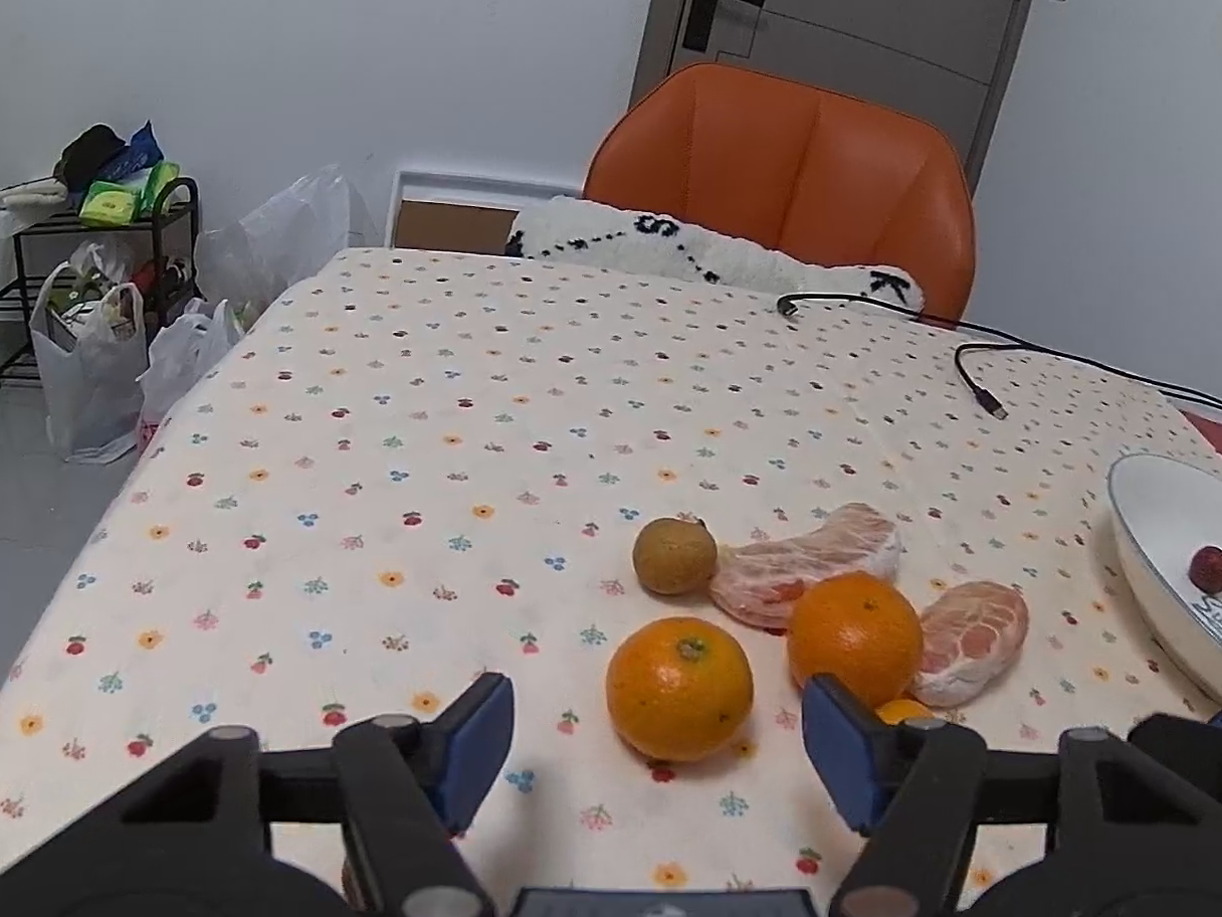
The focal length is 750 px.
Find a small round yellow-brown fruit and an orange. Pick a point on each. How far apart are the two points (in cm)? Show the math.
Small round yellow-brown fruit: at (671, 553), depth: about 23.5 cm
Orange: at (677, 681), depth: about 17.7 cm
Difference across the image: about 2.8 cm
Depth difference = 23.5 - 17.7 = 5.8 cm
Total distance = sqrt(difference across the image^2 + depth difference^2) = sqrt(2.8^2 + 5.8^2) = 6.4 cm
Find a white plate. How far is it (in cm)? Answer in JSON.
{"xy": [1169, 508], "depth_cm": 34.2}
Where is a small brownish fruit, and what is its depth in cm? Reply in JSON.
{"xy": [1213, 567], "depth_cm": 30.5}
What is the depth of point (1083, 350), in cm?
127.0
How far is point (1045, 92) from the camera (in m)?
1.34
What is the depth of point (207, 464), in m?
0.25
